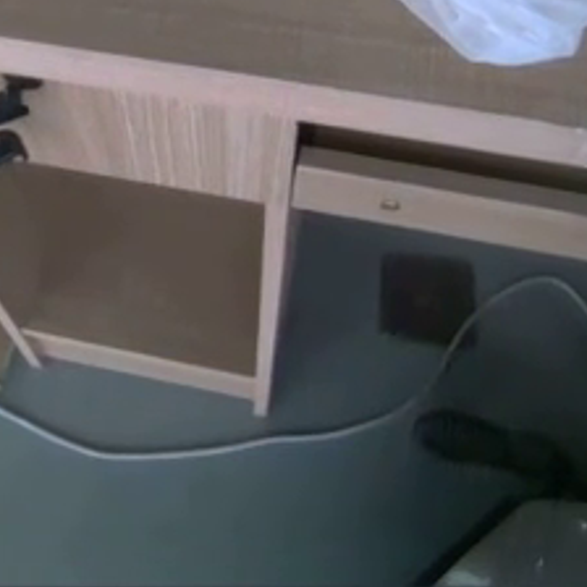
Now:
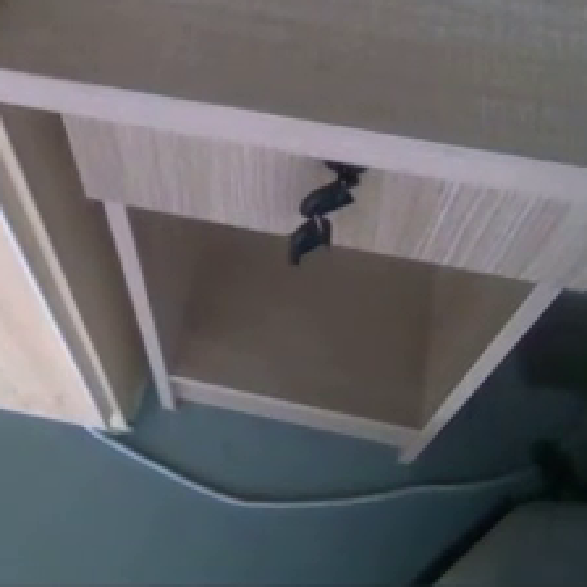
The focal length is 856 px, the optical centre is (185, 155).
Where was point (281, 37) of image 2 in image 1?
out of view
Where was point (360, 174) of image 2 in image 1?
[36, 86]
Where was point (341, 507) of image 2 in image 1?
[196, 458]
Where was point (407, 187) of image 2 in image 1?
[85, 99]
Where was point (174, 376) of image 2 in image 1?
[26, 329]
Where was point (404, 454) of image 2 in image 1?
[257, 406]
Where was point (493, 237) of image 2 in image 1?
[183, 150]
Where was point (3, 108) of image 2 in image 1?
out of view
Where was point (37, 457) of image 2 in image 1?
out of view
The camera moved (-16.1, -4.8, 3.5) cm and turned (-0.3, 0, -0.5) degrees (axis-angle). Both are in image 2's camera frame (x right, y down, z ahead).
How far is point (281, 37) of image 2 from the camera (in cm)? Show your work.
Same point in image 1: out of view, so can't triangulate
Depth: about 38.8 cm
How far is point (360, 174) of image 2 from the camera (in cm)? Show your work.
Same point in image 1: (36, 86)
Lens distortion: small
Corrected for the turn = (36, 86) rotated by (0.3, 0, 0.5) degrees = (37, 80)
Disparity in x = 37 - 360 = -323 px
Pixels from centre = 37 - 185 = -148 px
Depth = (focal length * move right - pixels from centre * move ahead) / disparity = (856 * (-16.1) - (-148) * 3.5) / (-323) = (-13781.6 - (-518)) / (-323) = -13263.6 / (-323) = 41.1 cm
